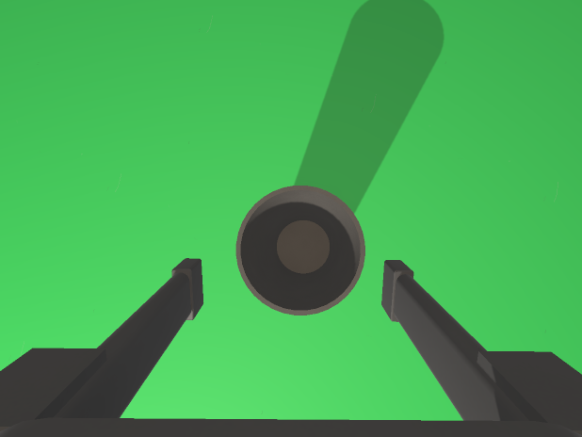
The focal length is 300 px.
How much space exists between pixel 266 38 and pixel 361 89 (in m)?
0.11

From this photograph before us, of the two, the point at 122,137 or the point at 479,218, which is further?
the point at 122,137

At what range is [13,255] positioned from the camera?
0.30 m

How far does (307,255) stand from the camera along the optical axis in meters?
0.28

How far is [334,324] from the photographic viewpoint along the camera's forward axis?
28.0 centimetres

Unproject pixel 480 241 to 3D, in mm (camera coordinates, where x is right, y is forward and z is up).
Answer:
(179, 278, -22)

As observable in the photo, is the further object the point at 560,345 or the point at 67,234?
the point at 67,234

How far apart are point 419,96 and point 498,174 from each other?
0.351 feet

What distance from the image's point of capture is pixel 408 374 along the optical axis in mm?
272

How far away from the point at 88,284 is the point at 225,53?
27.3 cm

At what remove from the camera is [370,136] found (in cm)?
29.2

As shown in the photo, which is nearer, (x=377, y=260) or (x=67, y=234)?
(x=377, y=260)

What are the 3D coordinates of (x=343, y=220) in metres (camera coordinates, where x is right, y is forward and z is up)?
(0.036, 0.205, -0.002)

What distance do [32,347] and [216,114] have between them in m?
0.29

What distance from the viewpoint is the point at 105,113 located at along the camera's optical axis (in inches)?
12.24

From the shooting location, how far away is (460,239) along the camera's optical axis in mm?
279

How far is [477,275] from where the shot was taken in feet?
0.90
